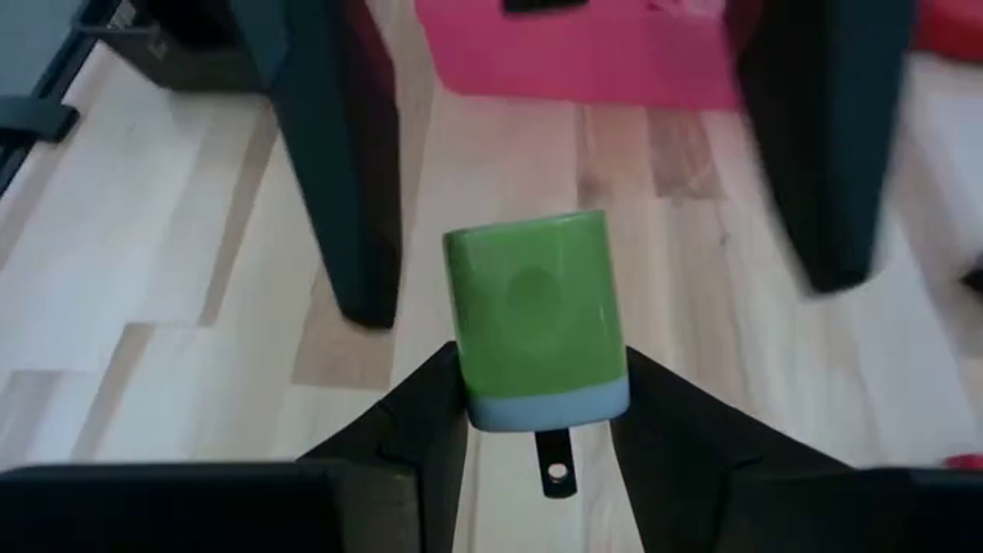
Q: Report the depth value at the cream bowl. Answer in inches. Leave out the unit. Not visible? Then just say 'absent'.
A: absent
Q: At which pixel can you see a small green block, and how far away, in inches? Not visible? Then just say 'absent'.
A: (536, 314), 2.9 inches
